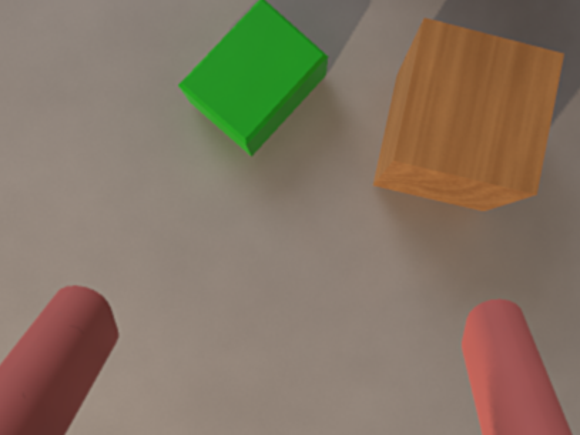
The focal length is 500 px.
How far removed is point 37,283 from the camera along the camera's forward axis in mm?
203

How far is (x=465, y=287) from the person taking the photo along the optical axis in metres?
0.20

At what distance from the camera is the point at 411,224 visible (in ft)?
0.66

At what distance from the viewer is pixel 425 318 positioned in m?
0.20

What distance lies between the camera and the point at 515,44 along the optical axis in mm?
157

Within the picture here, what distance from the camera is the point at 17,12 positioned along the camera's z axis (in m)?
0.21

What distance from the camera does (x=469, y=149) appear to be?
6.07 inches

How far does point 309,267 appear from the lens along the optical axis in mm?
200
